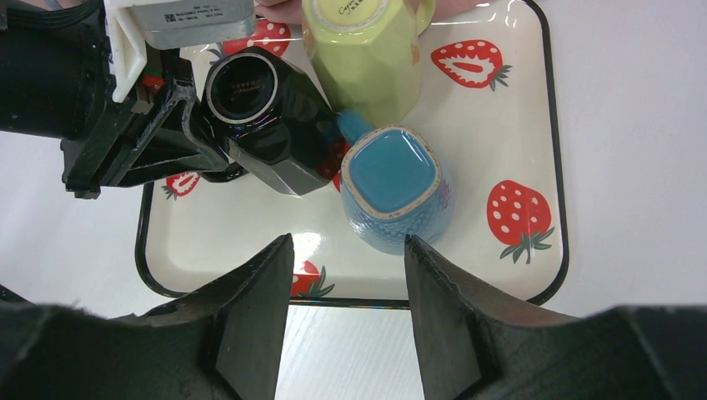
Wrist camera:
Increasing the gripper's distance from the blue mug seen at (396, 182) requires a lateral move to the left.
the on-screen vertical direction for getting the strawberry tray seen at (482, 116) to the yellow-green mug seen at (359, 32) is up
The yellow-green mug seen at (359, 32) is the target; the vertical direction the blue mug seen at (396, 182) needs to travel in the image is up.
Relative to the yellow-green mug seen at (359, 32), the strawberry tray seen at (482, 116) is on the right in the image.
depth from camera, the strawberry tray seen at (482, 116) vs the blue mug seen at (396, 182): farther
